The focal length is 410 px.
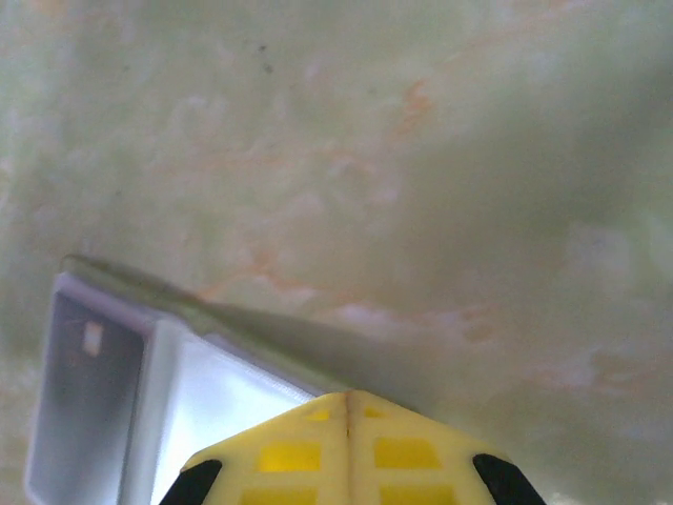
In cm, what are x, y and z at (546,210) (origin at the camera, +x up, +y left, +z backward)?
(1.0, -4.8, -9.5)

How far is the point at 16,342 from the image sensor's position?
0.625 ft

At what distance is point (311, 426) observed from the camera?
75 millimetres

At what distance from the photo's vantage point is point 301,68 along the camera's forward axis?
0.402ft

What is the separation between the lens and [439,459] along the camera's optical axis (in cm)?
6.5

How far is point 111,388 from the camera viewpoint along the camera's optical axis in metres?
0.142

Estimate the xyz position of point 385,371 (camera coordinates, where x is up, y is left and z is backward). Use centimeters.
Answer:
(-3.3, -1.3, -11.3)

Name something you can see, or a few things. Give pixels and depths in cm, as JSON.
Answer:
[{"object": "card holder", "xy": [190, 400], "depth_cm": 13.1}, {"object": "dark card", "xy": [85, 400], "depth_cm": 14.9}]

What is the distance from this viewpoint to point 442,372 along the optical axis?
0.348ft

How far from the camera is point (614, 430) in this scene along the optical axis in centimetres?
9.0

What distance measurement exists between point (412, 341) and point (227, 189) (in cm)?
7.6

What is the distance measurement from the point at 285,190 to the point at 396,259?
4.1 centimetres

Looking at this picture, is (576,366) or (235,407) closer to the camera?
(576,366)

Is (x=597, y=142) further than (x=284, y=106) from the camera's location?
No

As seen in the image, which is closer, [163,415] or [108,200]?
[163,415]

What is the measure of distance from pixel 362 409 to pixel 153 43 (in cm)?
14.7

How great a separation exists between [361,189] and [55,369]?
0.139 metres

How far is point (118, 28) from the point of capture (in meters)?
0.157
